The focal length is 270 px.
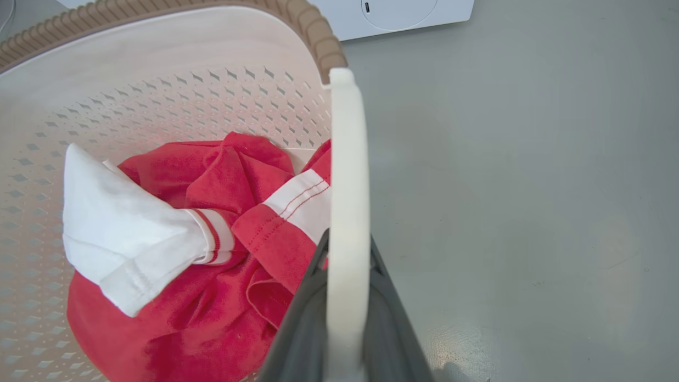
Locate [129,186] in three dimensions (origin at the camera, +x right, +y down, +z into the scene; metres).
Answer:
(-0.123, -0.002, 0.156)

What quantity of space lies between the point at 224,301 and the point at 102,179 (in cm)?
10.3

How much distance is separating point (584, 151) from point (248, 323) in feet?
1.163

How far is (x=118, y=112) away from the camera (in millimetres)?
187

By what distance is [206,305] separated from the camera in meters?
0.149

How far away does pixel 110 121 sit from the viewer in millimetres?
191

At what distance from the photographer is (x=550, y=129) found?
26.7cm

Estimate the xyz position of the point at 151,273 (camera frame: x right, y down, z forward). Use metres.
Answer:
(-0.097, 0.043, 0.137)

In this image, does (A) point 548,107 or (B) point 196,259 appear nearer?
(B) point 196,259

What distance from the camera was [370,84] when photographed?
425 millimetres

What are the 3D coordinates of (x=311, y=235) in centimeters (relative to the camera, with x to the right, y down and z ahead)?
(-1.3, 2.1, 12.4)

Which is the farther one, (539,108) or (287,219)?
(539,108)

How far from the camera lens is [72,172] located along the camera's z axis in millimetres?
158

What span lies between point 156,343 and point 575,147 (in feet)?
1.293

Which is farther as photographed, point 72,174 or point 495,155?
point 495,155

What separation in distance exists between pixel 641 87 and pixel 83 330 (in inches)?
25.06

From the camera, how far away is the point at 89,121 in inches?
7.37

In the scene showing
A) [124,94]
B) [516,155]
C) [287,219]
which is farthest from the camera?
[516,155]

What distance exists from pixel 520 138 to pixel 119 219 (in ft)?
1.095

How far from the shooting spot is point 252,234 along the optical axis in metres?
0.123

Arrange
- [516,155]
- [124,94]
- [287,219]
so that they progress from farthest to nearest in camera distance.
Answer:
1. [516,155]
2. [124,94]
3. [287,219]

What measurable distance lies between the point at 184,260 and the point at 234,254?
0.082 ft

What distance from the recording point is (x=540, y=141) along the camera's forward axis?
0.267 m
